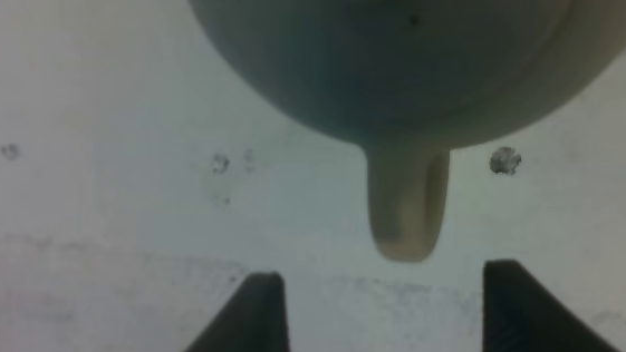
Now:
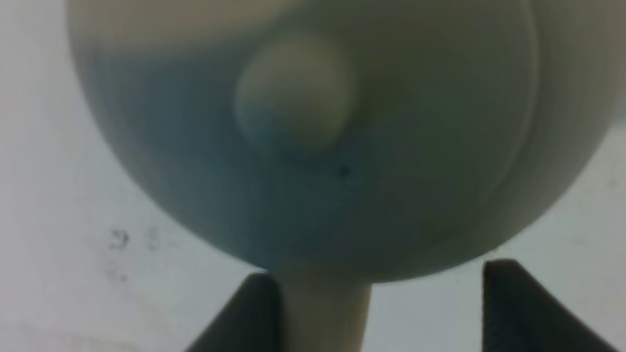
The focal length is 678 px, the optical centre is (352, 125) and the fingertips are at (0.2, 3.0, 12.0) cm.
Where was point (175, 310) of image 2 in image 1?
[274, 228]
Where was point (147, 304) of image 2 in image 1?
[249, 224]
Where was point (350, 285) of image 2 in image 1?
[418, 147]
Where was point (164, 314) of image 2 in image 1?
[264, 233]
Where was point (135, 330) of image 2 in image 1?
[239, 249]
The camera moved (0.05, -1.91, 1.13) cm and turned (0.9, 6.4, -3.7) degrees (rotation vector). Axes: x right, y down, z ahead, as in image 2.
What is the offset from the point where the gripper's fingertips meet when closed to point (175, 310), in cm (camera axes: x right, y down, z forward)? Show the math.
Match in image 1: (274, 228)
Lens distortion: small
Without the rotation = (274, 228) rotated by (-0.9, -6.4, 3.7) degrees = (189, 233)
Shift in y = 233 - 310 = -77 px
Pixels from centre = 233 - 125 = 108 px
Depth = (focal length * move down - pixels from centre * move ahead) / shift = (678 * (-1.91) - 108 * 1.13) / (-77) = (-1294.98 - 122.04) / (-77) = -1417.02 / (-77) = 18.4 cm
Right of the camera = (x - centre x) * depth / focal length = (175 - 352) * 18.4 / 678 = -4.8 cm
Down from the camera = (y - centre y) * depth / focal length = (310 - 125) * 18.4 / 678 = 5.0 cm
Offset = (right, down, depth) - fingertips = (-4.8, 5.0, 18.4) - (0.2, 3.0, 12.0) = (-5.0, 2.0, 6.4) cm
Would the fingertips close on that exact spot? no
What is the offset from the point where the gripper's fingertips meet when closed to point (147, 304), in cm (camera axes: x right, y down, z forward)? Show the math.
Match in image 1: (249, 224)
Lens distortion: small
Without the rotation = (249, 224) rotated by (-0.9, -6.4, 3.7) degrees = (163, 228)
Shift in y = 228 - 304 = -76 px
Pixels from centre = 228 - 125 = 103 px
Depth = (focal length * move down - pixels from centre * move ahead) / shift = (678 * (-1.91) - 103 * 1.13) / (-76) = (-1294.98 - 116.39) / (-76) = -1411.37 / (-76) = 18.6 cm
Right of the camera = (x - centre x) * depth / focal length = (147 - 352) * 18.6 / 678 = -5.6 cm
Down from the camera = (y - centre y) * depth / focal length = (304 - 125) * 18.6 / 678 = 4.9 cm
Offset = (right, down, depth) - fingertips = (-5.6, 4.9, 18.6) - (0.2, 3.0, 12.0) = (-5.8, 1.9, 6.6) cm
Would the fingertips close on that exact spot? no
